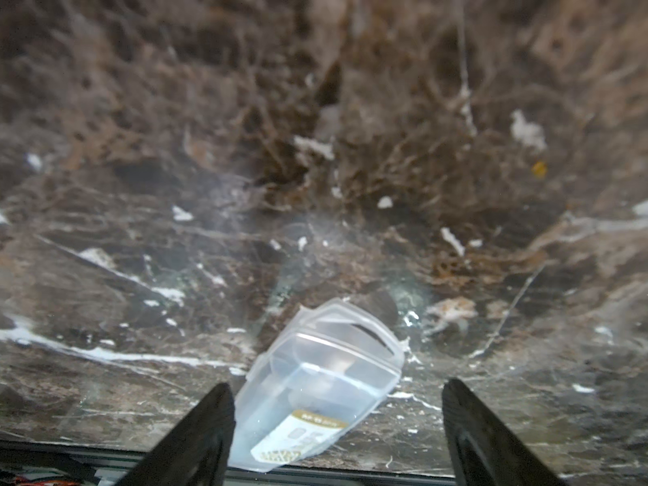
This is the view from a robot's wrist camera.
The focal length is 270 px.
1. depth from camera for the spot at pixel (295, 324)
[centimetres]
8.8 centimetres
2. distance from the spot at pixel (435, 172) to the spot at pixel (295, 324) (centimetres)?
5.9 centimetres
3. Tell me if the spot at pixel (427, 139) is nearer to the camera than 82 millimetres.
yes
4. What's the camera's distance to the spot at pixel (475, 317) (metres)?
0.085 metres
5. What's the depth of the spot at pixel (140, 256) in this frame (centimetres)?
8.4 centimetres
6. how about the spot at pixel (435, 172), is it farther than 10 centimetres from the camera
no
